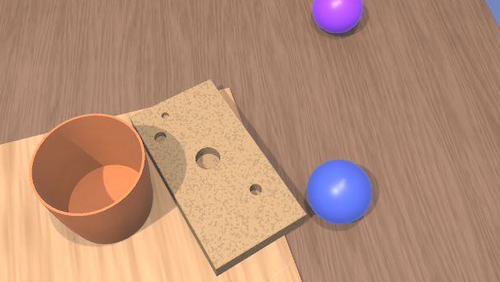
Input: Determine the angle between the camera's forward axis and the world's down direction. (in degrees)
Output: 29 degrees
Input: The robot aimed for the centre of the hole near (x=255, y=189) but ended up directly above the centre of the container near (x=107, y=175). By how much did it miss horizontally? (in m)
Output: 0.094 m
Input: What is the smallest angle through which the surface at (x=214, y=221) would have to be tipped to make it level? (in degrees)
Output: 0 degrees
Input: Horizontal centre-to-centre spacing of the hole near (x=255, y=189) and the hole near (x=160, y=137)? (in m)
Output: 0.073 m
